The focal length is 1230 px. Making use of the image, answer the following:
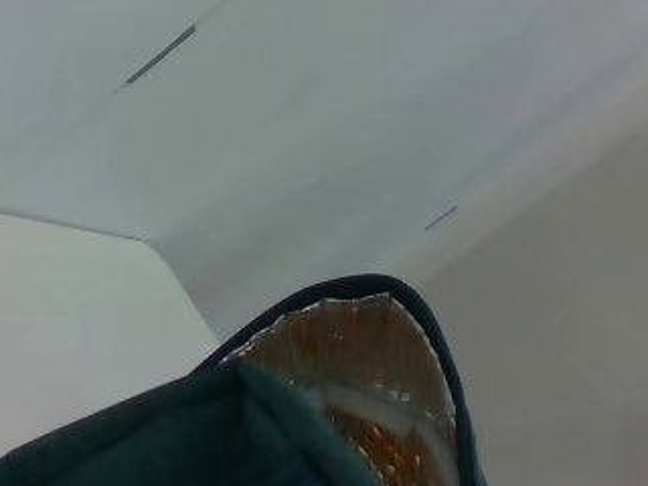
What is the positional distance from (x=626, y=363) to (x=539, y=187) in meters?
0.237

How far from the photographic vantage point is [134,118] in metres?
0.618

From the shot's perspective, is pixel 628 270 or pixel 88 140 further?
pixel 628 270

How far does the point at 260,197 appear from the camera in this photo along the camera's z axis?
2.782 feet

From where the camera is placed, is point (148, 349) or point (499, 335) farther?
point (499, 335)

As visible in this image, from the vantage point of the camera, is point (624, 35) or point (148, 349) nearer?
point (148, 349)

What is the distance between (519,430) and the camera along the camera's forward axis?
152.6 centimetres

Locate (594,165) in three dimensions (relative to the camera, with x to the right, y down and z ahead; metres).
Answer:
(0.316, -0.093, 1.508)

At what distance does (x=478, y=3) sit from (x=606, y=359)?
0.831m

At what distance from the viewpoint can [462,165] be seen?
1103mm

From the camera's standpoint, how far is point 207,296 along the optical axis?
100.1 cm

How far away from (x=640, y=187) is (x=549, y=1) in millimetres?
699

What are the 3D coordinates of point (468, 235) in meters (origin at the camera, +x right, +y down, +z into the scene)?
(0.165, -0.008, 1.449)

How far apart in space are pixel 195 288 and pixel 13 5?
0.515 m

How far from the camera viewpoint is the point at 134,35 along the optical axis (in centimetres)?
54.3

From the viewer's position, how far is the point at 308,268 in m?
1.110

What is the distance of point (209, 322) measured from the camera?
1075mm

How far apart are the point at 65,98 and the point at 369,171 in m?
0.417

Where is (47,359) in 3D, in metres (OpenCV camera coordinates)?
(-0.133, 0.057, 0.586)

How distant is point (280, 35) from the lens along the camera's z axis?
63.1 centimetres

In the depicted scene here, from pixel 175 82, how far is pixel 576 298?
3.243 ft

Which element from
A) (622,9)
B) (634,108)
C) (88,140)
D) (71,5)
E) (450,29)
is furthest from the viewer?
(634,108)

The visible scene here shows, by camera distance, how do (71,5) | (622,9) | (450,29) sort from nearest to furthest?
(71,5), (450,29), (622,9)
